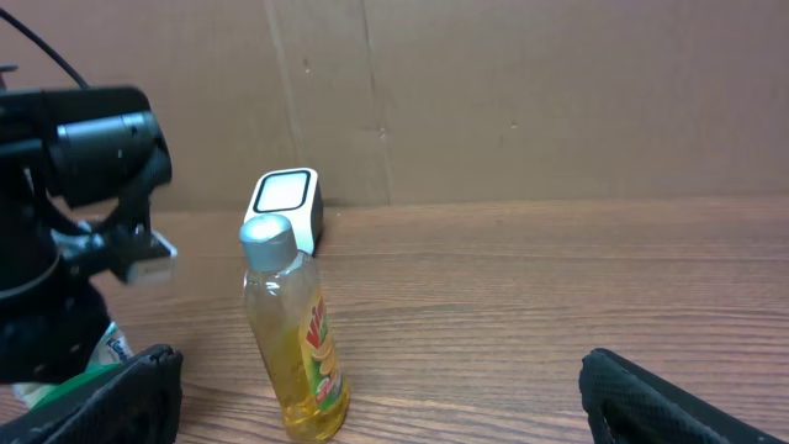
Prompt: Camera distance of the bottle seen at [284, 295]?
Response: About 0.241 m.

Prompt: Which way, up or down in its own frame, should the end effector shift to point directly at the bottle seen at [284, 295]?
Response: Down.

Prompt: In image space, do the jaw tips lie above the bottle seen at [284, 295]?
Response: No.

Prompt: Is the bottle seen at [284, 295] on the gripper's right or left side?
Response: Left.

